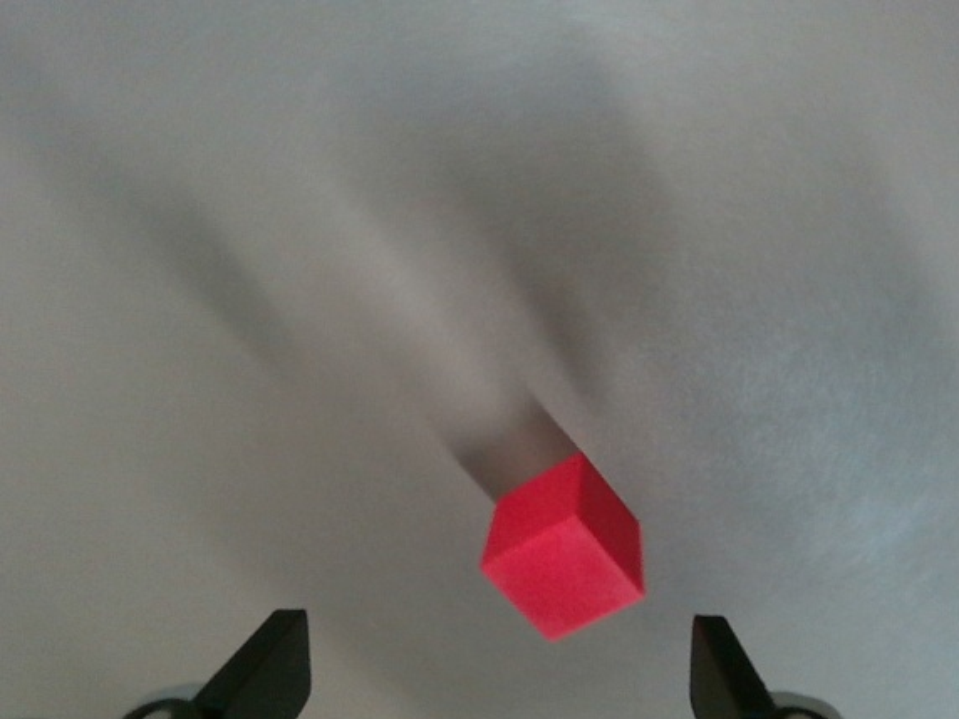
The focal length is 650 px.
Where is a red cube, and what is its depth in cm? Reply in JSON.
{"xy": [560, 557], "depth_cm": 17.0}
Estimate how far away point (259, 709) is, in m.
0.125
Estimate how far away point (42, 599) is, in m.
0.241
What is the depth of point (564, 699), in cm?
23.9
